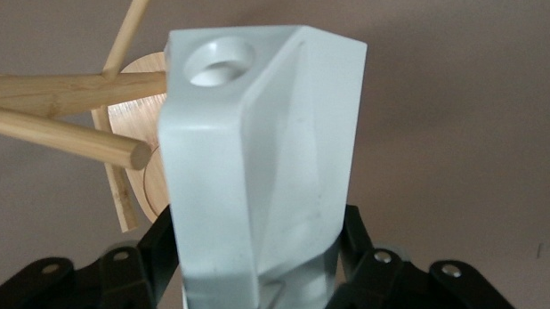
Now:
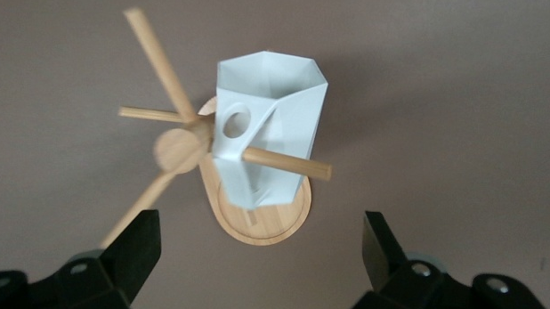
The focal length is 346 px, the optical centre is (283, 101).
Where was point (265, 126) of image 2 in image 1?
moved
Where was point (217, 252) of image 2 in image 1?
hidden
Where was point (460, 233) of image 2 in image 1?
[440, 218]
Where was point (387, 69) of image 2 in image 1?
[347, 22]
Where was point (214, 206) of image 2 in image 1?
[139, 196]
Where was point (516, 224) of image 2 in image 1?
[507, 206]
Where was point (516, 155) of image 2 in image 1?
[508, 123]
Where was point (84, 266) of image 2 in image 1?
on the gripper
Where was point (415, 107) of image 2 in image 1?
[382, 68]
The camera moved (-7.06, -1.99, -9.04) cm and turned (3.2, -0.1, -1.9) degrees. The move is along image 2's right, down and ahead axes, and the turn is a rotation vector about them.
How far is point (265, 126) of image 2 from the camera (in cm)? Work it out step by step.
Same point in image 1: it moved, so can't triangulate
Estimated depth ~ 22.4 cm
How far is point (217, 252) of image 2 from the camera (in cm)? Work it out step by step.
Same point in image 1: hidden, so can't triangulate
Estimated depth ~ 48.1 cm
